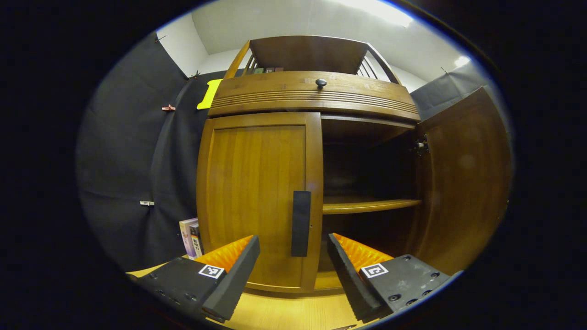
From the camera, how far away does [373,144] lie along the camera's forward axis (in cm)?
50.2

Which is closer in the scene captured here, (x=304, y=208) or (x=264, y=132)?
(x=304, y=208)

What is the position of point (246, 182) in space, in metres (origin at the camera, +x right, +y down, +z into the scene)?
(-0.091, 0.034, 0.287)

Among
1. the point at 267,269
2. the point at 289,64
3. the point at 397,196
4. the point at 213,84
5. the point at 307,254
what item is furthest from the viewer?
the point at 213,84

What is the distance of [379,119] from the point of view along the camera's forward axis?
28.8cm

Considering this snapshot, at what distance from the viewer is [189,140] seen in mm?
729

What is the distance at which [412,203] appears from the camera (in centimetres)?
26.2

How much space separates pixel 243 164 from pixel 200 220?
0.187 meters

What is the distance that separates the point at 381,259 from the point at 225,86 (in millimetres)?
493

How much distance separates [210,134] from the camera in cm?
30.2

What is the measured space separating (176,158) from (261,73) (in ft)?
2.560

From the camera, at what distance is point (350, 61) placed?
21.14 inches

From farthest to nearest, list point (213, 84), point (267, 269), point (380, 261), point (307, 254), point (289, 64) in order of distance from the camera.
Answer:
point (213, 84)
point (289, 64)
point (267, 269)
point (307, 254)
point (380, 261)

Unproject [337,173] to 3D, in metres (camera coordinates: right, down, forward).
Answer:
(0.196, 0.029, 0.592)

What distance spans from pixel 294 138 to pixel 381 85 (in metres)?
0.312

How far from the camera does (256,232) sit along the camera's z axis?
0.273 metres

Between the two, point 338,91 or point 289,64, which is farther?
point 289,64

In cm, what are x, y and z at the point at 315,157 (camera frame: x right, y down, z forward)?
(4.7, -2.1, 28.0)

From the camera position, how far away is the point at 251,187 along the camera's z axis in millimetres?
285

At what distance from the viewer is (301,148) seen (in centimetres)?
28.6

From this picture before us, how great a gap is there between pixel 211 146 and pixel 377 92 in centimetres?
44.0

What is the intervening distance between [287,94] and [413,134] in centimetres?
35.3

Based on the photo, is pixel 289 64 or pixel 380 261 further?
pixel 289 64
